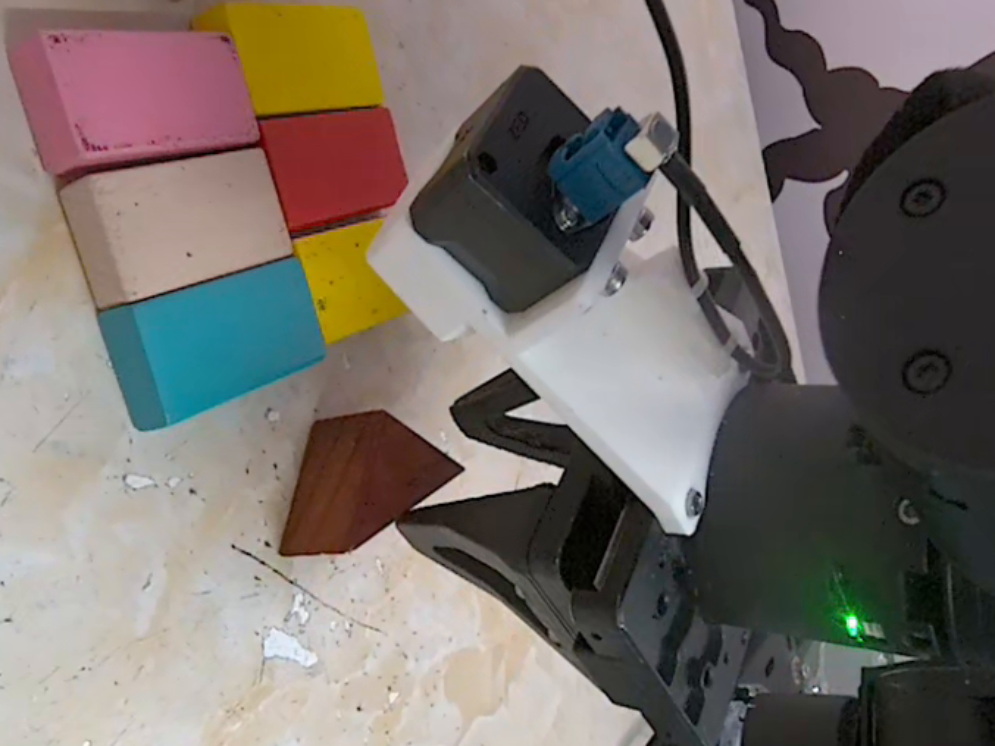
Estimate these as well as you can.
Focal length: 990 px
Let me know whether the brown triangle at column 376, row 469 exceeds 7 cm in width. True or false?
False.
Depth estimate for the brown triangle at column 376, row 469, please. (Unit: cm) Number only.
29.2
